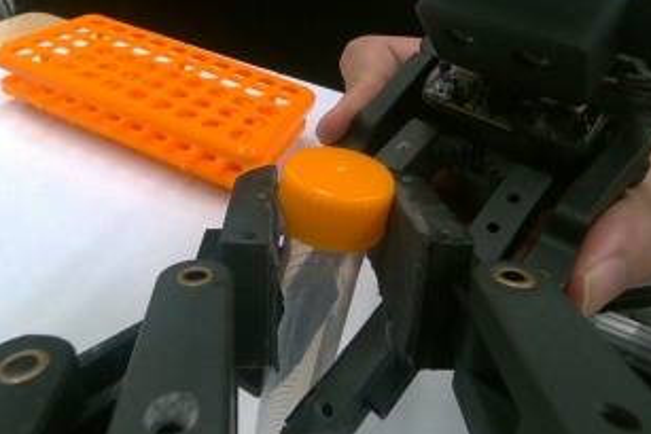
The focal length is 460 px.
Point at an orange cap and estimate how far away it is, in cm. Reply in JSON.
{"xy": [333, 197], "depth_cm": 9.1}
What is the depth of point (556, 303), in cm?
6.5
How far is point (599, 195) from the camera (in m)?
0.107
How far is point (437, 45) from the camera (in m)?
0.120
